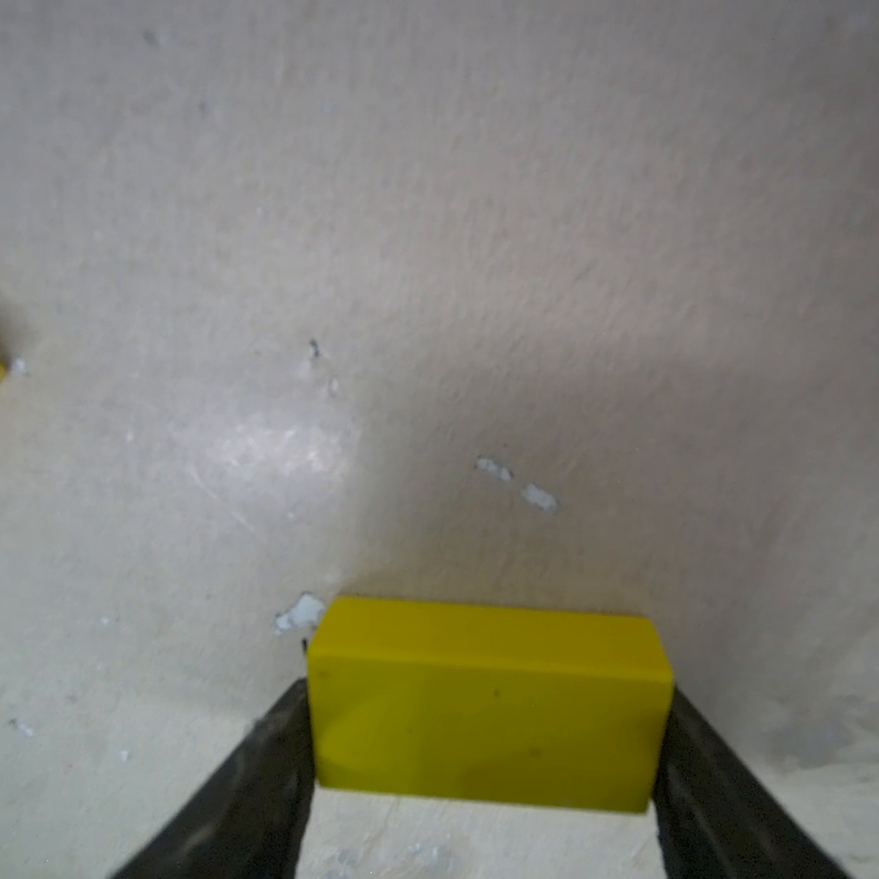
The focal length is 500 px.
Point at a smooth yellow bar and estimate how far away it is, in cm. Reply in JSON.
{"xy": [473, 703], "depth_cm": 8.3}
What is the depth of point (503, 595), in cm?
9.4
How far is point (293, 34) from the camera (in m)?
0.069
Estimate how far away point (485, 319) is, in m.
0.079
